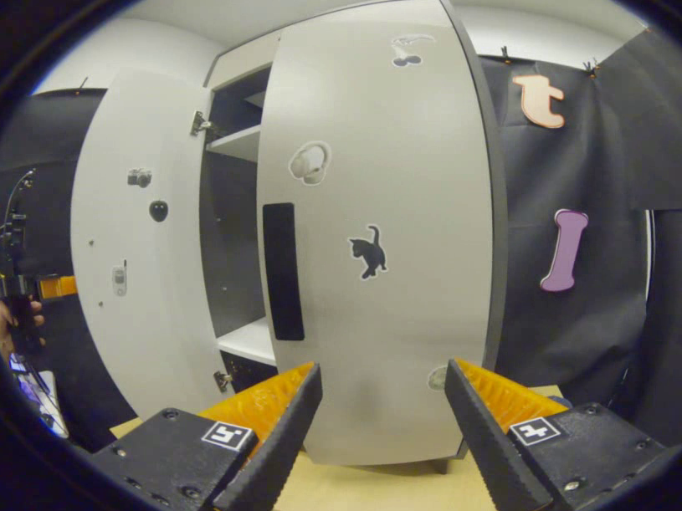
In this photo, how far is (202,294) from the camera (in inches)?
18.37

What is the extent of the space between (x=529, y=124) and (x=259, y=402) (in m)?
0.961

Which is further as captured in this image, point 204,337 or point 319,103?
point 204,337

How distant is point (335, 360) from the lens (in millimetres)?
296

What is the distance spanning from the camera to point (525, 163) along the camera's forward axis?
24.43 inches

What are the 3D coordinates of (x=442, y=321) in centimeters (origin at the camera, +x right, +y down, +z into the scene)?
(10.8, 8.2, 26.6)

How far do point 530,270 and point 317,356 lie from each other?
0.706 m

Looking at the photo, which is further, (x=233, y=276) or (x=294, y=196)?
(x=233, y=276)

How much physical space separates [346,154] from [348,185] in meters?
0.040

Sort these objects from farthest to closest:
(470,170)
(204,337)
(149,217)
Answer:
(204,337)
(149,217)
(470,170)

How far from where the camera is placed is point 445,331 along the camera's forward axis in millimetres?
266

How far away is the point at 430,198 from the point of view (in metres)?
0.259

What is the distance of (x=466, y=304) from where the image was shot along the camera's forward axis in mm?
260

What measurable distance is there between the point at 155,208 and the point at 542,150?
993 millimetres

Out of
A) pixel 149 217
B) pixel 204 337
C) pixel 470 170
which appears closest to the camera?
pixel 470 170

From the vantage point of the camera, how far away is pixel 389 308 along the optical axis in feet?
0.909

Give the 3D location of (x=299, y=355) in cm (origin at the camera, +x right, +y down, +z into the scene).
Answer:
(-5.3, 13.6, 30.3)

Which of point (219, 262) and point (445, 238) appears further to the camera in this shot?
point (219, 262)

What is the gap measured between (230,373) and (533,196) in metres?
0.956

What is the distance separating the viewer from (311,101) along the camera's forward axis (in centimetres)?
27.3

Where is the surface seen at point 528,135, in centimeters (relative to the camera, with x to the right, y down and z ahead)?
(56.2, -43.6, 59.9)

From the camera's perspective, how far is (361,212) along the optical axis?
0.899 ft

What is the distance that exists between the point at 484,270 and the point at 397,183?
0.459 ft
